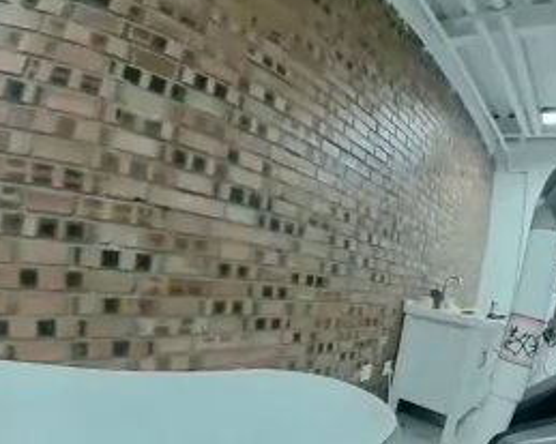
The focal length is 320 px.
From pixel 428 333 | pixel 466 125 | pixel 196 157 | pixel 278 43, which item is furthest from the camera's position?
pixel 466 125

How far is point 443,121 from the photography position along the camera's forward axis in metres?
2.16

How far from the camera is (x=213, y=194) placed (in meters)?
1.00

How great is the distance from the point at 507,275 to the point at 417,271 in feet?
5.57

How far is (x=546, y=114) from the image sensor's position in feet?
7.13

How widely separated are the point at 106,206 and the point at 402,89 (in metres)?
1.61

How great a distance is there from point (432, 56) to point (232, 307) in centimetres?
207.4

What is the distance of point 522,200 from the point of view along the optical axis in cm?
294.3

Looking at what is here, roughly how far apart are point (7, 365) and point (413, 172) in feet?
6.51

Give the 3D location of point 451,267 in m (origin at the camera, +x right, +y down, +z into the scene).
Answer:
(1.377, 0.302, 2.389)

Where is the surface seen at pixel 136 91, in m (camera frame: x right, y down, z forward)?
(-0.364, -0.355, 0.844)

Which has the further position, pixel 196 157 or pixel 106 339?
pixel 196 157

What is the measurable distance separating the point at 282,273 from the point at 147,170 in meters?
0.58

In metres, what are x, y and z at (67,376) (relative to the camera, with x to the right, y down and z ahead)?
(-0.526, 0.345, 0.661)

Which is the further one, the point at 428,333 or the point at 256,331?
the point at 428,333

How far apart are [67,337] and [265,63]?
1.03 meters

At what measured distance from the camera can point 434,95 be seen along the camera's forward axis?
2.06 metres

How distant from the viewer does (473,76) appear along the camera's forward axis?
8.676 ft

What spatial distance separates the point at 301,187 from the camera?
1249 mm

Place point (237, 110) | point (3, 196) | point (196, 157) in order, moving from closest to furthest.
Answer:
1. point (3, 196)
2. point (196, 157)
3. point (237, 110)

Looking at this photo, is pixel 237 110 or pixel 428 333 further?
pixel 428 333

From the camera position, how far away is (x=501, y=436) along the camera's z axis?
133mm

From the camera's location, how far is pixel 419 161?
6.248 ft
